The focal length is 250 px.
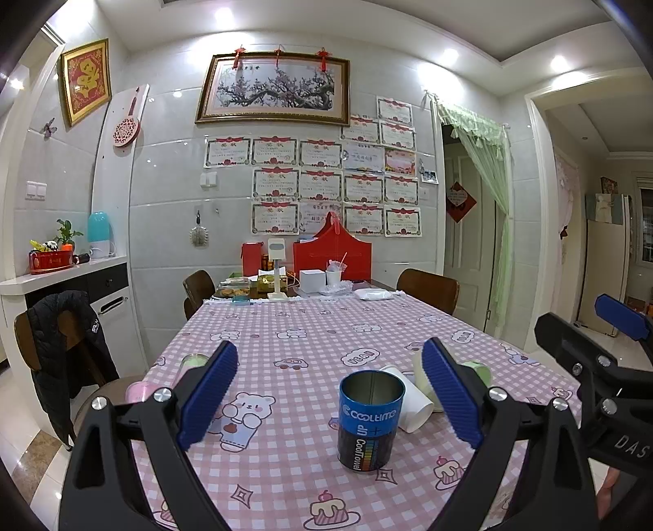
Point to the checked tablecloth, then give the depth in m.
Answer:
(293, 351), 0.540 m

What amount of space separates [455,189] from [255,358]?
2.50m

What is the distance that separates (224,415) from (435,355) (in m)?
0.34

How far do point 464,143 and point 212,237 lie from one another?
1.94m

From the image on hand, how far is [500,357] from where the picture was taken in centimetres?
45.4

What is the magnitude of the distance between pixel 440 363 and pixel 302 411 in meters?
0.31

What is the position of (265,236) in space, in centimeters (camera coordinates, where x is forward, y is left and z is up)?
(140.7, 36.1, 21.1)

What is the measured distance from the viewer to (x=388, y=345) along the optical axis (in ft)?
1.87

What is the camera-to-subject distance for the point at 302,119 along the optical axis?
4.338ft

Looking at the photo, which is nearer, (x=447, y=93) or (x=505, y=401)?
(x=505, y=401)

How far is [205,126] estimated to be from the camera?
47.46 inches

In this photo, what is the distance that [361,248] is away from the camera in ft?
4.37

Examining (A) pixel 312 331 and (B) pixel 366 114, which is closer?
(A) pixel 312 331

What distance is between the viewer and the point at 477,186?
205.1 centimetres

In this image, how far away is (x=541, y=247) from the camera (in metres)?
1.57

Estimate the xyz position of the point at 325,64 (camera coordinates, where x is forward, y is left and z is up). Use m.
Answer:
(1.264, 0.023, 1.402)

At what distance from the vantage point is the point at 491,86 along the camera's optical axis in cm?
152.7

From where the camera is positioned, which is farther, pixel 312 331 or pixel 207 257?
pixel 207 257
